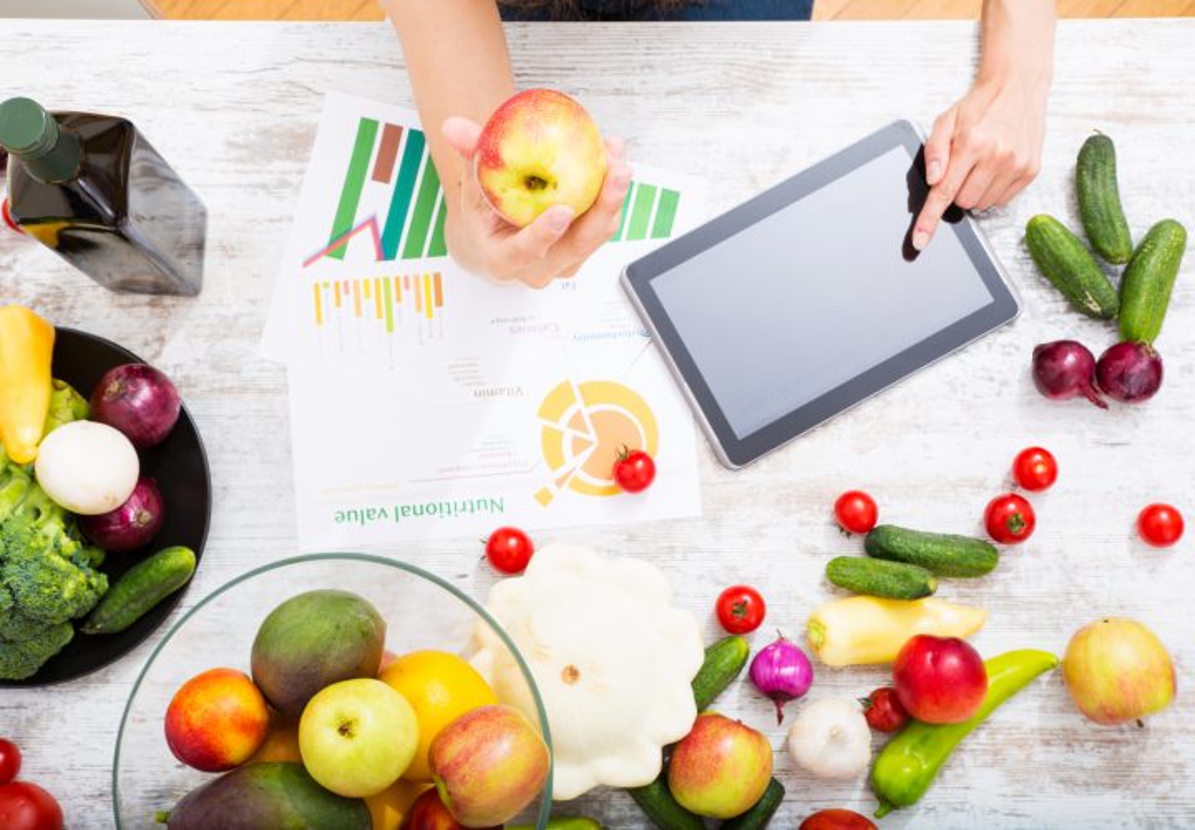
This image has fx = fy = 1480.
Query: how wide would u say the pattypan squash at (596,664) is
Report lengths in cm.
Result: Best guess: 17.4 cm.
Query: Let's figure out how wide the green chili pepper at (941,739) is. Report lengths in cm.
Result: Around 3.2 cm, I'd say.
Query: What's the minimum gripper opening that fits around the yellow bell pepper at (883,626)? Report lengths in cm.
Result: I'd put it at 4.5 cm.
